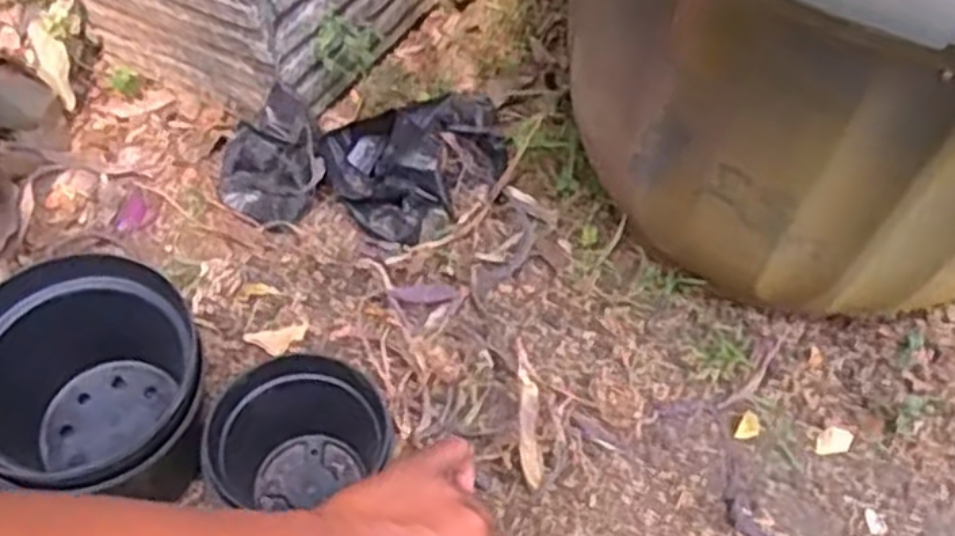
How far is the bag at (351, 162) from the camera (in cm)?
92.8
